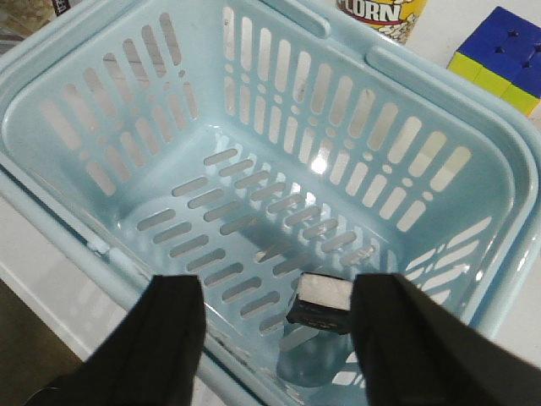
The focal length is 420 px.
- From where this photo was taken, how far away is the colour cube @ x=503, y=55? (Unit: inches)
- 15.9 in
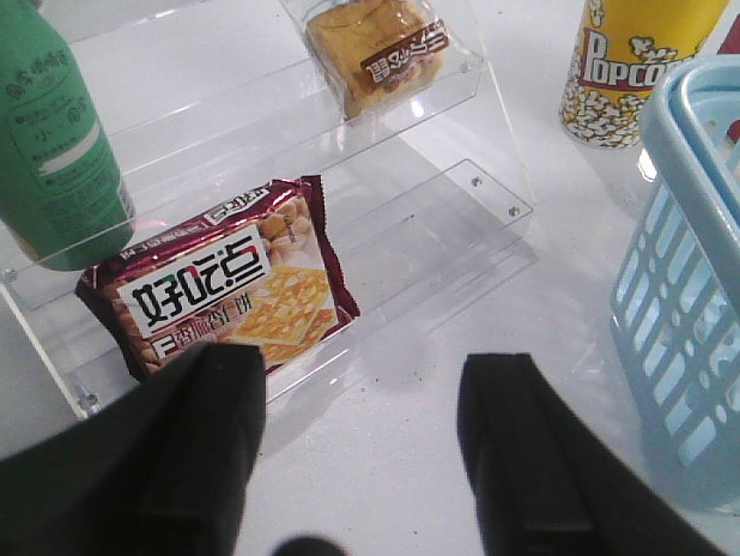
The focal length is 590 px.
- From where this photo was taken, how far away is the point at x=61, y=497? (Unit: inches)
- 2.7 in
